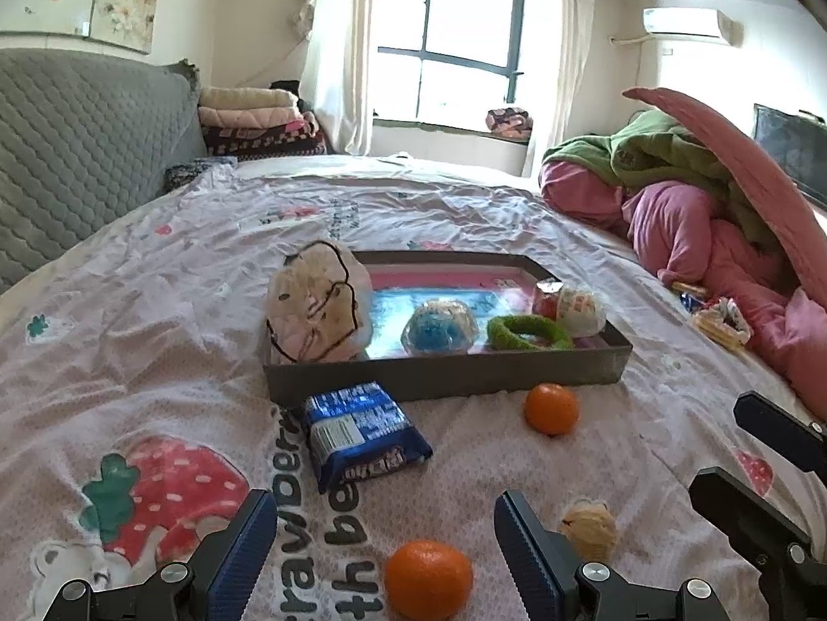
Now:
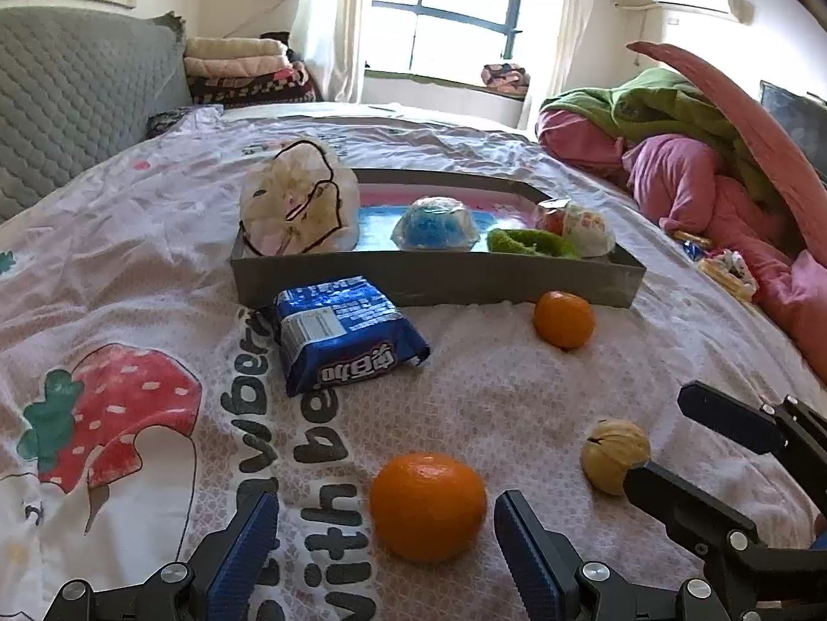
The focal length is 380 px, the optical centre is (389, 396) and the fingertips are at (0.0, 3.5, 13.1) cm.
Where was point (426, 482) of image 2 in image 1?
[427, 559]
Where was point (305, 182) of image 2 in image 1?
[323, 280]
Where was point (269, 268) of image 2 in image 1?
[297, 374]
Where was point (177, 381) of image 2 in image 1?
[226, 476]
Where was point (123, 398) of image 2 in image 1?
[179, 487]
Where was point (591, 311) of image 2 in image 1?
[575, 401]
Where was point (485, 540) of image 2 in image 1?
[473, 604]
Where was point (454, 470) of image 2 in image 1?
[449, 551]
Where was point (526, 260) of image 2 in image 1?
[520, 355]
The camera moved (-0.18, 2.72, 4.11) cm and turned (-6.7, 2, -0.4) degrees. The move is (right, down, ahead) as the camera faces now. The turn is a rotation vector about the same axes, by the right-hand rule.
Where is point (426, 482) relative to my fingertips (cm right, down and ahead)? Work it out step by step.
Same point in image 1: (427, 559)
Lens distortion: too large to triangulate
Estimated depth ≈ 11.6 cm
Right of the camera = (x − centre x) × depth / focal length = (426 − 389) × 11.6 / 380 = 1.1 cm
Down from the camera = (y − centre y) × depth / focal length = (482 − 396) × 11.6 / 380 = 2.6 cm
Offset = (right, down, depth) − fingertips = (1.1, 2.6, 11.6) − (0.0, 3.5, 13.1) = (1.1, -0.9, -1.5) cm
Is that point where the fingertips would close? maybe
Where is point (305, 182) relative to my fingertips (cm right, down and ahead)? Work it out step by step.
Same point in image 1: (323, 280)
Lens distortion: too large to triangulate
Estimated depth ≈ 23.2 cm
Right of the camera ≈ -5.9 cm
Down from the camera ≈ -15.0 cm
Offset = (right, down, depth) − fingertips = (-5.9, -15.0, 23.2) − (0.0, 3.5, 13.1) = (-5.9, -18.5, 10.1) cm
Is that point where the fingertips would close? no
